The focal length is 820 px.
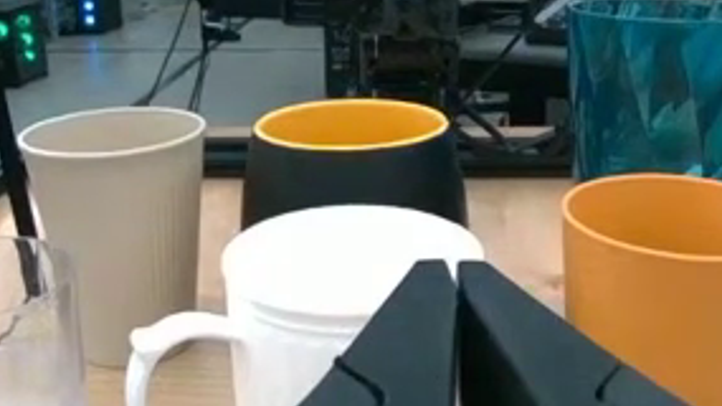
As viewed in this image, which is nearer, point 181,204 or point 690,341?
point 690,341

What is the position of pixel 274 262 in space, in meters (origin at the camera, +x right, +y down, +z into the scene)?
(-0.028, 0.019, 0.275)

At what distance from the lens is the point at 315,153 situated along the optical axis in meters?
0.32

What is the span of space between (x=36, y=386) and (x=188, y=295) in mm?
126

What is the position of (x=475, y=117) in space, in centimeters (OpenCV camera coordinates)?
(12.0, -8.9, 85.3)

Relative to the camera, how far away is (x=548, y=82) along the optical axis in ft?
3.53

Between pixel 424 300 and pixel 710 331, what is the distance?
0.18 meters

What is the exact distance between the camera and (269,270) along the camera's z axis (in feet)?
0.88

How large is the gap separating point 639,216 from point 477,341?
0.24 metres

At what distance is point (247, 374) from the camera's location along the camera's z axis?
0.26 meters

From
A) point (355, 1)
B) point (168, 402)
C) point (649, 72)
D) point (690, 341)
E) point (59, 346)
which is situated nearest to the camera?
point (690, 341)

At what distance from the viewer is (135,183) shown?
34.9cm

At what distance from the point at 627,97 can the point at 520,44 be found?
795 millimetres

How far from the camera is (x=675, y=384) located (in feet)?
0.84

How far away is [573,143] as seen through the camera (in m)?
0.36

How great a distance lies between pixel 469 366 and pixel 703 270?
0.17 meters

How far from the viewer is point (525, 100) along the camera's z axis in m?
1.11

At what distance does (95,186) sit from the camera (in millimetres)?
342

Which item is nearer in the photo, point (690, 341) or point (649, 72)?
point (690, 341)

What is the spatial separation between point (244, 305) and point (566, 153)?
582mm

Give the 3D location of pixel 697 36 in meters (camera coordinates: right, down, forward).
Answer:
(0.131, -0.064, 0.311)

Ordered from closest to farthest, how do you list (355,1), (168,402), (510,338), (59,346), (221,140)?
(510,338), (59,346), (168,402), (355,1), (221,140)

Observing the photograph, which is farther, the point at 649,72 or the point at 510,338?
the point at 649,72
